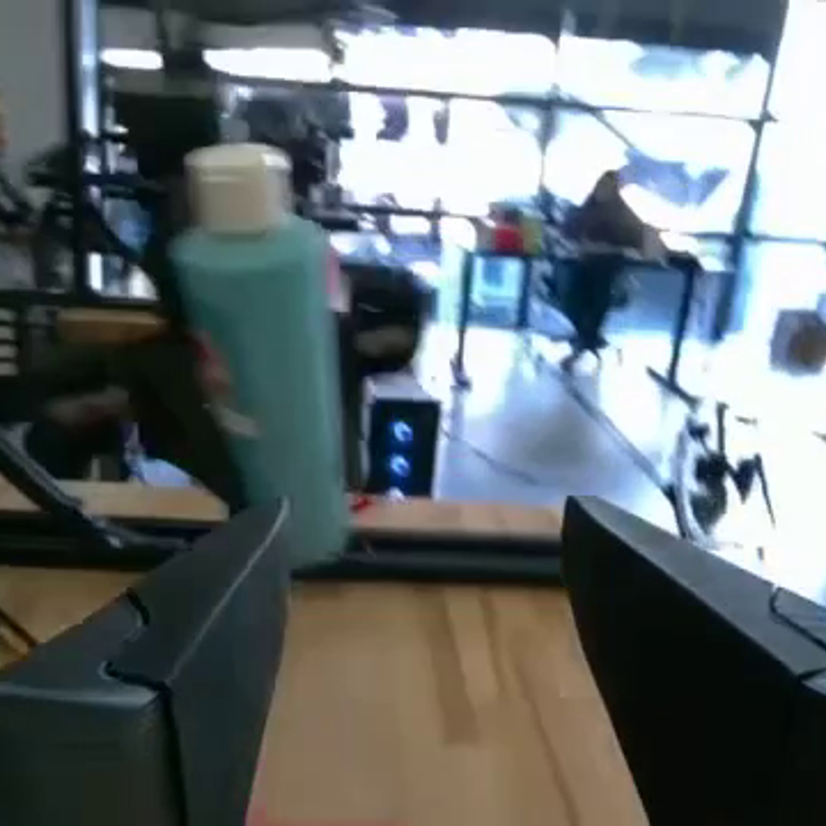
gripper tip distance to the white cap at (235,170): 0.215 metres.
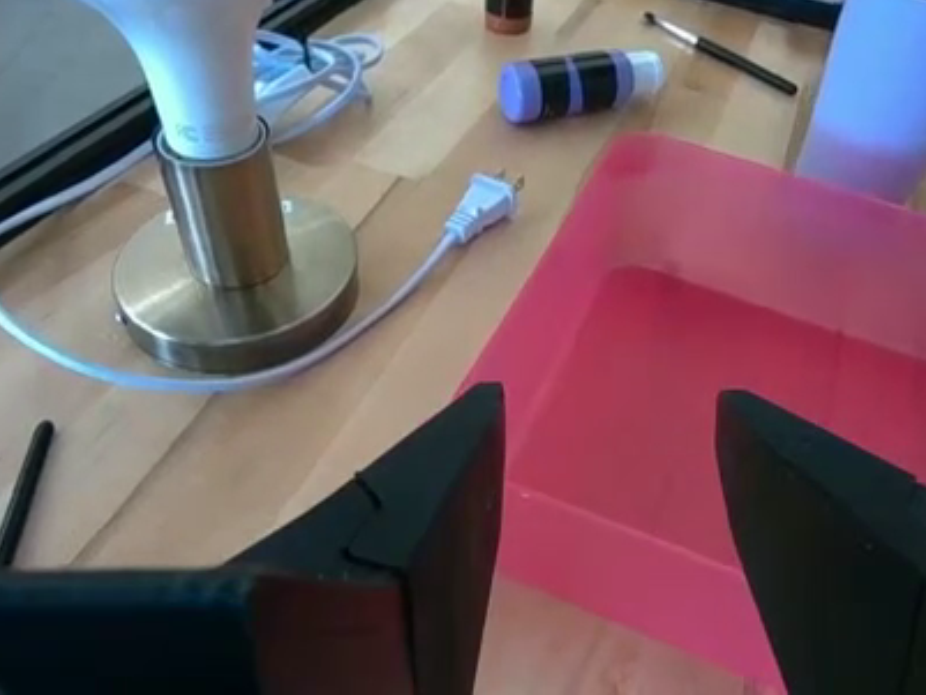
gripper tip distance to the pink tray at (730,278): 0.251 metres.
